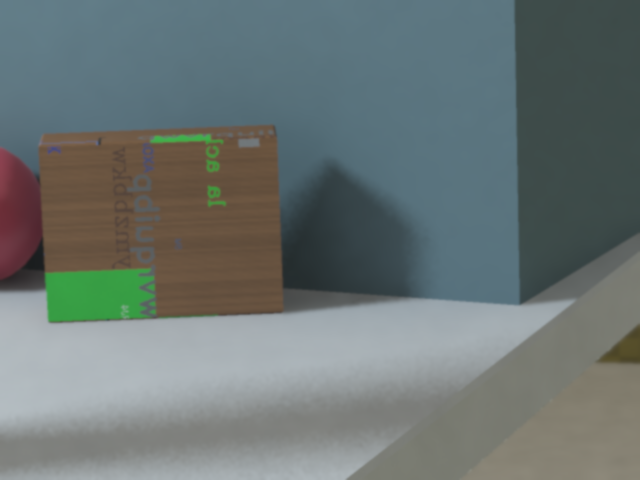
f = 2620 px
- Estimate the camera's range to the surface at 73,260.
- 96.9 centimetres.
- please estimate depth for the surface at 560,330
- Close to 95.8 centimetres.
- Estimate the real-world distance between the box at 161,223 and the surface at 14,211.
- Just about 7.9 centimetres.
